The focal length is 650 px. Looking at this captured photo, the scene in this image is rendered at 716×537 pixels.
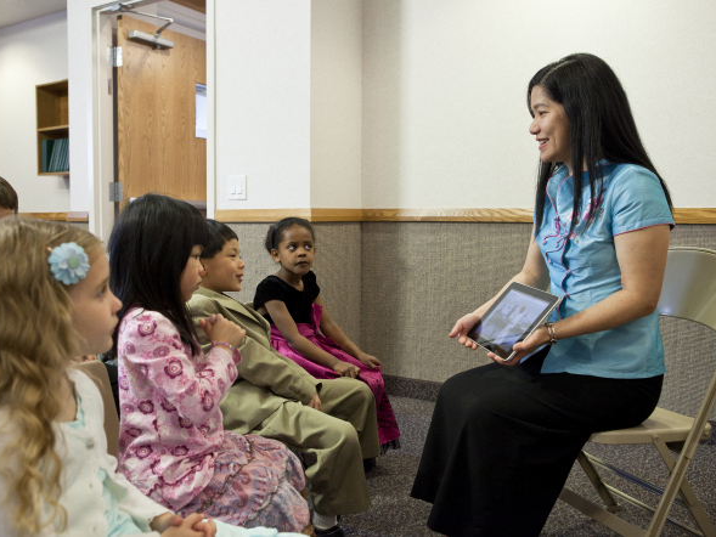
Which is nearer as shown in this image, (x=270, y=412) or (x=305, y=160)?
(x=270, y=412)

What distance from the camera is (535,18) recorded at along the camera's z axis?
281 cm

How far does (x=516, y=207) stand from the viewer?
2.89m

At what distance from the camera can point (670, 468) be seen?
1.42 meters

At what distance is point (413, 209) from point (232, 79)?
42.9 inches

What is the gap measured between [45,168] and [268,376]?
12.2 feet

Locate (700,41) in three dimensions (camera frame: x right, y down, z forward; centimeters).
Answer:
(132, -87, 251)

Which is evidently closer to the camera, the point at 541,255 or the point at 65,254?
the point at 65,254

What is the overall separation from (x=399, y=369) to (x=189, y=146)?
1974mm

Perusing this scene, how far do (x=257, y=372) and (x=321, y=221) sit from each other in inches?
53.1

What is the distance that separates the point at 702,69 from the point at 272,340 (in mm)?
1935

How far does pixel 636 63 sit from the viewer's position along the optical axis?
2637 mm

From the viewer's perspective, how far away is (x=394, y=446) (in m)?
2.41

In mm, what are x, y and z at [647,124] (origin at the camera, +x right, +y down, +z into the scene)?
(1169, -582, 2633)

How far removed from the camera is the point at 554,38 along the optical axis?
9.12 ft

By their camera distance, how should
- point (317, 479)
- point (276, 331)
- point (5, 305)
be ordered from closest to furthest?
point (5, 305) < point (317, 479) < point (276, 331)

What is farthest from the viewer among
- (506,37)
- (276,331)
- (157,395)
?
(506,37)

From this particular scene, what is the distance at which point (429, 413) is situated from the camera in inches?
117

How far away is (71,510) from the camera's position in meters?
0.81

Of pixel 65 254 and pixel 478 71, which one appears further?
pixel 478 71

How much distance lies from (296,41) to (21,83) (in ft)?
10.6

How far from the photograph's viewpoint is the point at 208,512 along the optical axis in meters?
1.23

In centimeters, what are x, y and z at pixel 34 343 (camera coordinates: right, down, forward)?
(-38, 9, 77)
